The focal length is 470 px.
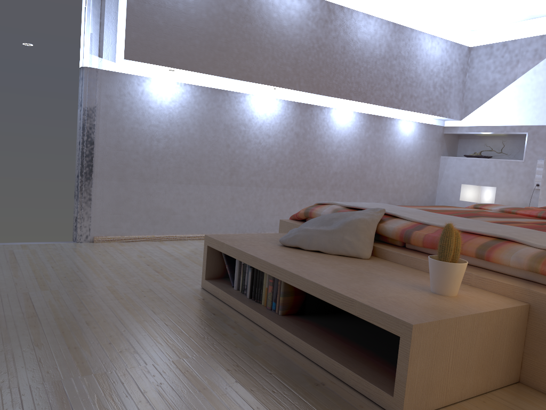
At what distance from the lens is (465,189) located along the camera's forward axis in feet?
15.8

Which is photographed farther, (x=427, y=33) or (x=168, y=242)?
(x=427, y=33)

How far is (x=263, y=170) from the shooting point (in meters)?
4.39

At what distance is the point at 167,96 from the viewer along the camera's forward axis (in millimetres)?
3814

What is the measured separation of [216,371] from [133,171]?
95.1 inches

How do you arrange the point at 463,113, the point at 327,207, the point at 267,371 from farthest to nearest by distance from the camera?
1. the point at 463,113
2. the point at 327,207
3. the point at 267,371

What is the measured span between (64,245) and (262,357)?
2.22m

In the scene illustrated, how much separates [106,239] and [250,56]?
1875mm

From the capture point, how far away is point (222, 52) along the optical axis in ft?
12.4

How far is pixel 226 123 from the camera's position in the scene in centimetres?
413

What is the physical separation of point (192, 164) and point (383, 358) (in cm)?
266

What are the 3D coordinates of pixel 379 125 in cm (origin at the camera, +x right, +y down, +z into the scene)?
(116, -86, 511)

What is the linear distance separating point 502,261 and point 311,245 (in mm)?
880

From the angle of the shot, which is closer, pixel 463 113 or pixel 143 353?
pixel 143 353

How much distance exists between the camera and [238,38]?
384 cm

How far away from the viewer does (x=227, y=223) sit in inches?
168

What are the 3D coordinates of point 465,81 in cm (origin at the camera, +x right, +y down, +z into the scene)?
(222, -142, 544)

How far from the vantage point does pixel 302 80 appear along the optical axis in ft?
13.9

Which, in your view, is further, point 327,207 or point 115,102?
point 115,102

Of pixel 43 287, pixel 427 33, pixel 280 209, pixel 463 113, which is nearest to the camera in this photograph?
pixel 43 287

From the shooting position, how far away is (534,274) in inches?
74.0

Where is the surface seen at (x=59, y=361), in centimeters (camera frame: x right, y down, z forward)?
(-74, 54, 165)

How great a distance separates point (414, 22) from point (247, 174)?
241 cm
